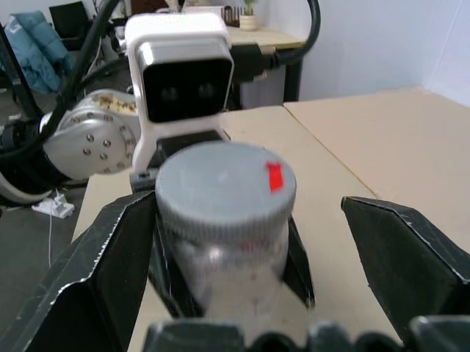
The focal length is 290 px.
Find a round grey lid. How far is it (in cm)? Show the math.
Location: (224, 192)
Opposite edges: (156, 192), (294, 192)
Apparent size = 294 - 156 = 138 px
True size ≈ 4.3 cm
Depth = focal length · true size / apparent size = 290 · 4.3 / 138 = 9.0 cm
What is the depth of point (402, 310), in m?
0.072
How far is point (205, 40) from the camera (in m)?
0.125
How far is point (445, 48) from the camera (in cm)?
65.6
